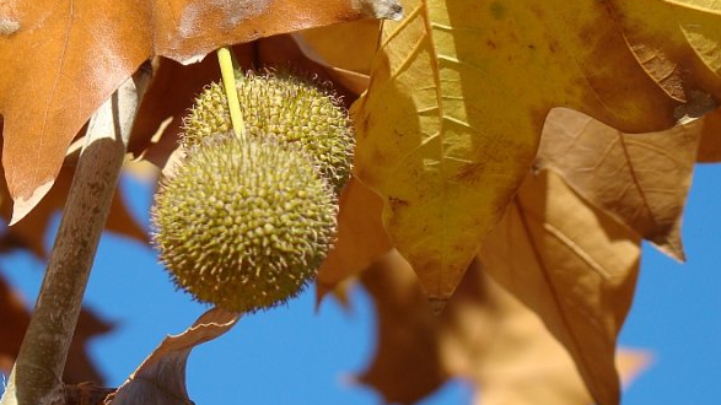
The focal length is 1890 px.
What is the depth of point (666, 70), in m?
0.30
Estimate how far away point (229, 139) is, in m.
0.30
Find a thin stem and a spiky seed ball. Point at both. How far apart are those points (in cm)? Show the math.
Thin stem: at (65, 282), depth: about 29.8 cm
Spiky seed ball: at (245, 222), depth: about 29.6 cm
Difference across the image: about 3.0 cm
Depth difference = 29.8 - 29.6 = 0.2 cm
Total distance = sqrt(difference across the image^2 + depth difference^2) = sqrt(3.0^2 + 0.2^2) = 3.0 cm
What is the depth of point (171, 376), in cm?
30.3
